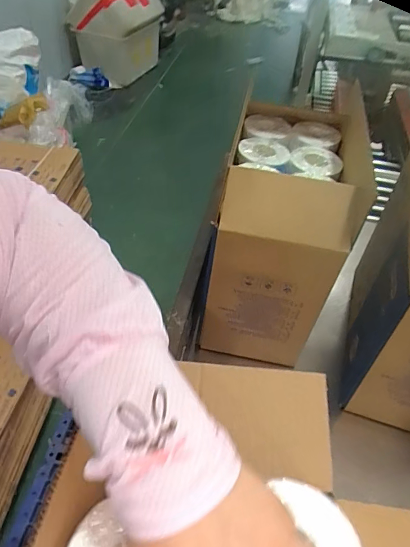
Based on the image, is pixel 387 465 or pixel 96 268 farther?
pixel 387 465

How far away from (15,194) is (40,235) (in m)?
0.036

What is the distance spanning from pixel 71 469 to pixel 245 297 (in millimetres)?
481

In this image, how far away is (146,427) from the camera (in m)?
0.204

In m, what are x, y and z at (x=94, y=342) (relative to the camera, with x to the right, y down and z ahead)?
(-0.061, 0.038, 0.226)

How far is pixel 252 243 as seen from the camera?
25.06 inches

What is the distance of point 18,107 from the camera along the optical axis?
2106mm

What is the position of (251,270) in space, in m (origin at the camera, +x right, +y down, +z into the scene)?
(0.076, -0.005, 0.673)

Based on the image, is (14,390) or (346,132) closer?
(346,132)

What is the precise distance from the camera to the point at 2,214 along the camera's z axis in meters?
0.245

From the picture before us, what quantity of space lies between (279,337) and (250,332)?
0.055 meters

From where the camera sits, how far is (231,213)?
0.618 m

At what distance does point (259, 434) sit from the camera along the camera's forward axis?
38.8cm

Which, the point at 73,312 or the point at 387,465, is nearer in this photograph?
the point at 73,312

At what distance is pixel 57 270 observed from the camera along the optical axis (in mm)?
246

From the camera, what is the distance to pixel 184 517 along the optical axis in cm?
20.0

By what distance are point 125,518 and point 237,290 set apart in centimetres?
52.6

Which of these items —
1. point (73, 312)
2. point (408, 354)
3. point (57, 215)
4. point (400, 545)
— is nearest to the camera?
point (73, 312)

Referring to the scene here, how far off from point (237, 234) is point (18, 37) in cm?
206.3

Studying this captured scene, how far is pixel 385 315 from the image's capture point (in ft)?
2.093

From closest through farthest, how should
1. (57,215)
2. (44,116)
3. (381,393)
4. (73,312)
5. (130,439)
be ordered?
(130,439), (73,312), (57,215), (381,393), (44,116)

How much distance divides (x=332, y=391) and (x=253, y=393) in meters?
0.478

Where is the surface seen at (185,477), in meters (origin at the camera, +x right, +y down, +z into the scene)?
(-0.010, 0.102, 0.204)
